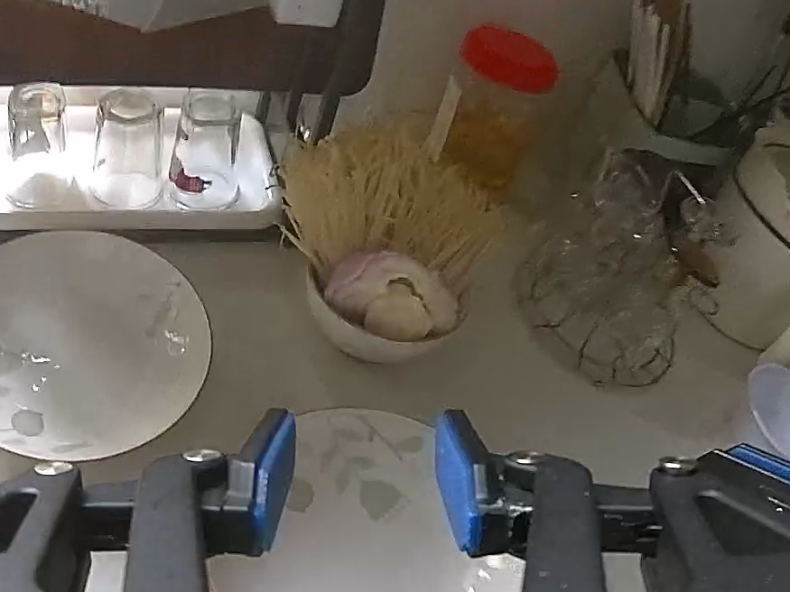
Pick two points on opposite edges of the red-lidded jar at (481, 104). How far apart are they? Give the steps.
Real span ~ 9.5 cm
Endpoints: (445, 92), (542, 126)
Span in the image = sqrt((542 - 445)**2 + (126 - 92)**2) = 103 px
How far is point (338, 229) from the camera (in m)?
0.450
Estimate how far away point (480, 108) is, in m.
0.592
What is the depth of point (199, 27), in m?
0.462
